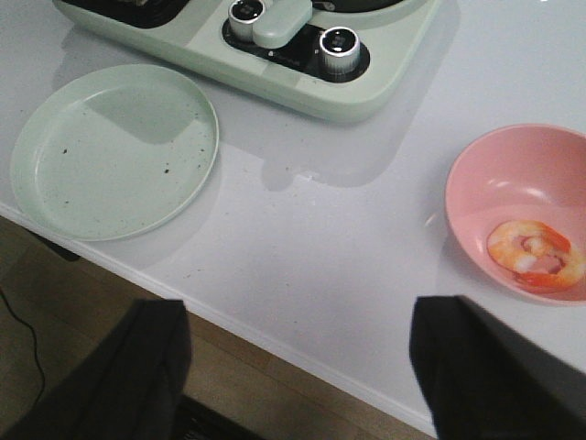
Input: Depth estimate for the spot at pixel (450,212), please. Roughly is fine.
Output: roughly 309 mm
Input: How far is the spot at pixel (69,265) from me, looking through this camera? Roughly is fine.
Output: roughly 1232 mm
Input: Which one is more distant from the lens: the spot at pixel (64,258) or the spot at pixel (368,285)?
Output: the spot at pixel (64,258)
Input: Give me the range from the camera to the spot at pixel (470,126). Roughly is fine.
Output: roughly 408 mm
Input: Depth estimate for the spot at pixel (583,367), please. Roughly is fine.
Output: roughly 313 mm
